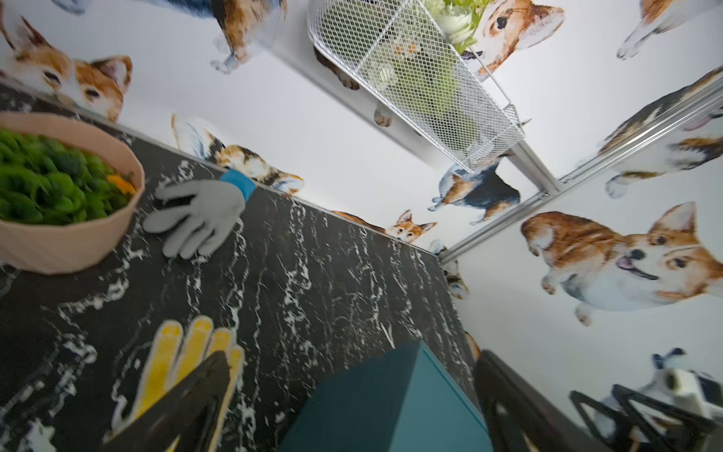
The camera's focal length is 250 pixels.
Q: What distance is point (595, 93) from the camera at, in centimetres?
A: The camera is 56.0 cm from point (595, 93).
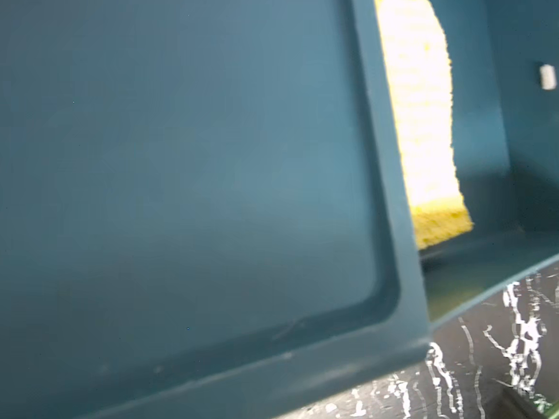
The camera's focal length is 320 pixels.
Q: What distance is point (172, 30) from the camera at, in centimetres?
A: The camera is 7.3 cm from point (172, 30).
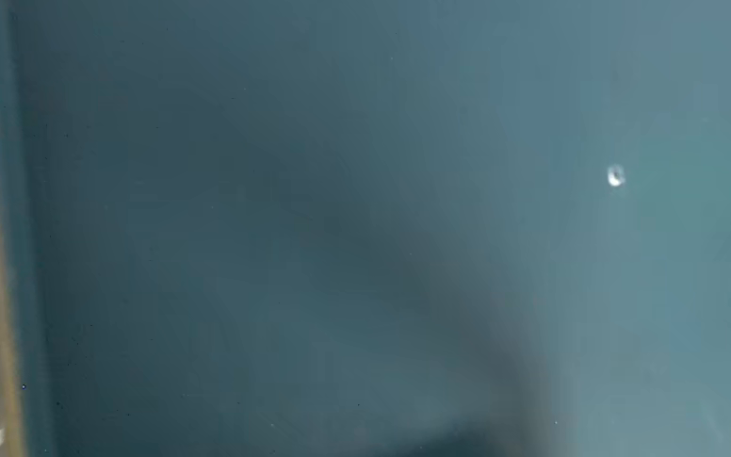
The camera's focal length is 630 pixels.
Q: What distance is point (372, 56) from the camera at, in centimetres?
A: The camera is 9.1 cm from point (372, 56).
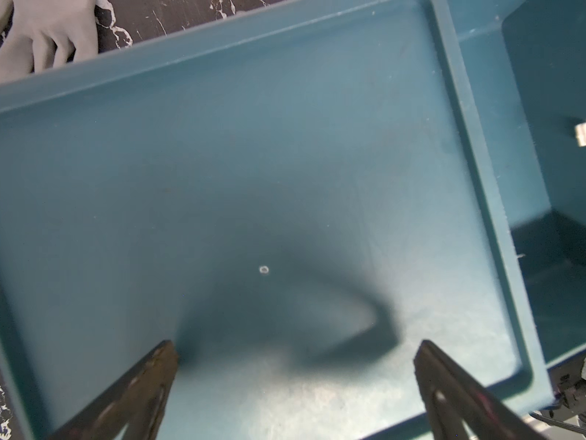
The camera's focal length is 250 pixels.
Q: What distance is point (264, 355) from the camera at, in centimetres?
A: The camera is 10.0 cm from point (264, 355).
